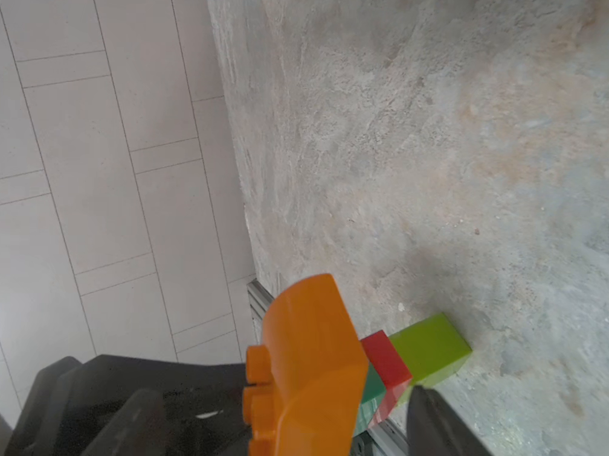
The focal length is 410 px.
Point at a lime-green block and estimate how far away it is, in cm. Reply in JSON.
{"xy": [431, 345], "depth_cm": 28.4}
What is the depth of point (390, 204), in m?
0.331
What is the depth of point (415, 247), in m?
0.315
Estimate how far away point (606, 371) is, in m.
0.199
